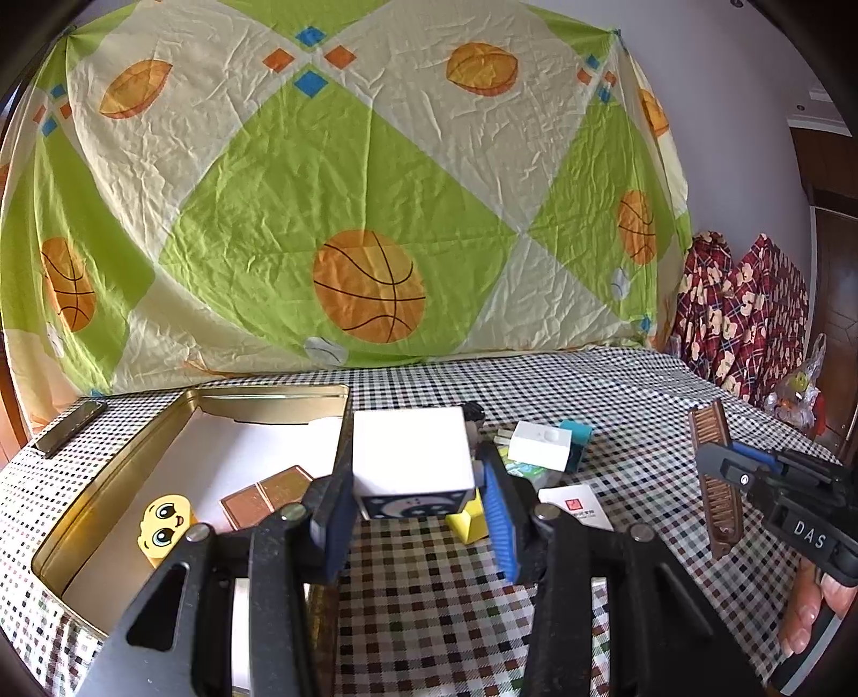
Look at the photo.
- If the gripper drifted off the yellow face block near 161,528 and ended up over the white cube near 411,453, which way did it drift, right or left?
- right
- Which thirds line could the copper-coloured flat box near 263,496 reach without crossing the centre of the frame: left or right?
- left
- If the arms must not cross, with one working from the image's left and the other from its right, which object goes to the left arm, the yellow face block near 161,528 or the white cube near 411,453?
- the yellow face block
